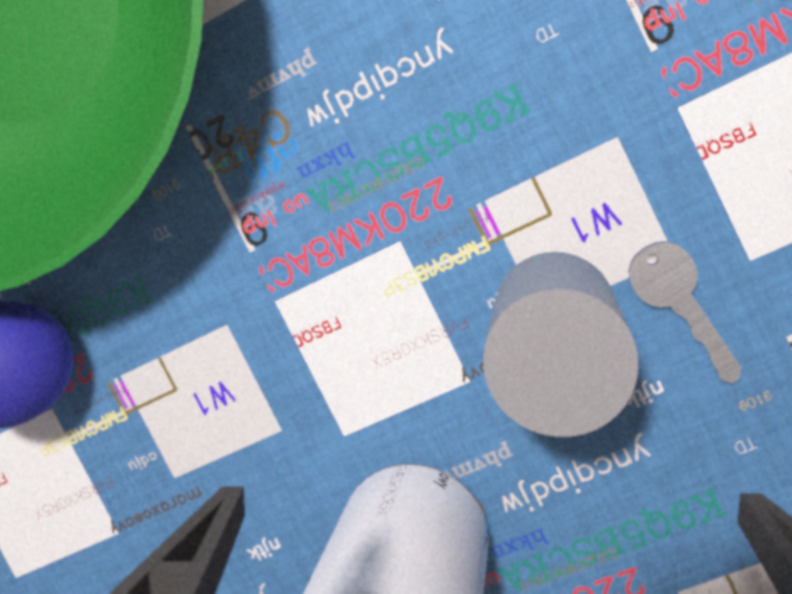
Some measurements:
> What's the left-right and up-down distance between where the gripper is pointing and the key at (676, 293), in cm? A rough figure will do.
Right by 7 centimeters, up by 0 centimeters.
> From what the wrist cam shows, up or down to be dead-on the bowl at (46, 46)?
Up.
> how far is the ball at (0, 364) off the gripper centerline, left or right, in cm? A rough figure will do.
Left by 15 centimeters.
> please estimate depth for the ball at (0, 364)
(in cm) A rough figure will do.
25 centimeters.
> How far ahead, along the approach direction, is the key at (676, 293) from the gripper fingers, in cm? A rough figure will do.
12 centimeters.
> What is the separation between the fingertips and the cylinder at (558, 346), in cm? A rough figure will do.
7 centimeters.
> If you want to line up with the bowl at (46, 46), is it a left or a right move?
Left.
